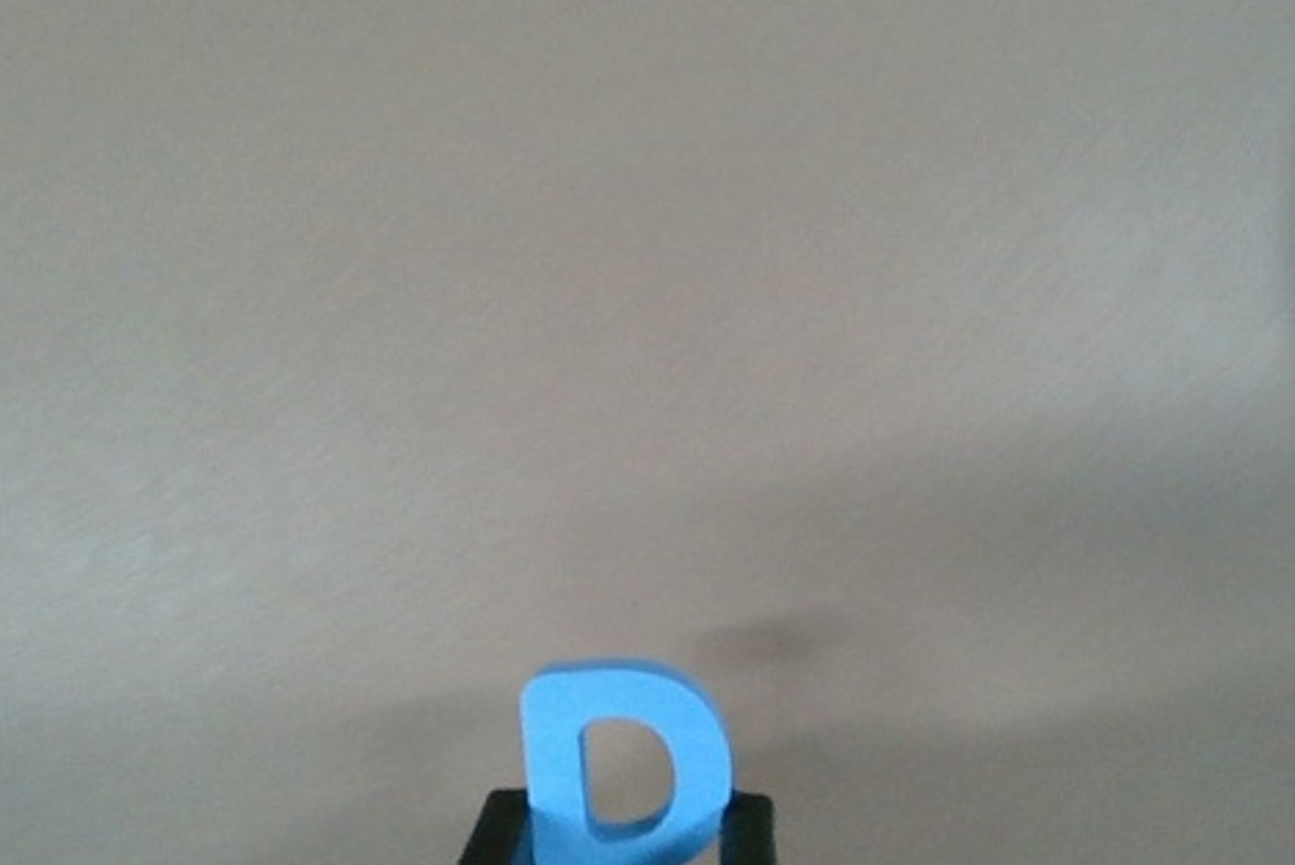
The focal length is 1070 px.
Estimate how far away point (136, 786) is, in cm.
21.0
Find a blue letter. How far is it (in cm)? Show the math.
Pixel: (583, 855)
Edges: (530, 779), (730, 763)
Apparent size = sqrt((730 - 530)^2 + (779 - 763)^2) = 201 px
Real size: about 2.8 cm
Depth = focal length * real size / apparent size = 1070 * 2.8 / 201 = 14.9 cm
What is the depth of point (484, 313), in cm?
21.6
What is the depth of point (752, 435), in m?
0.217
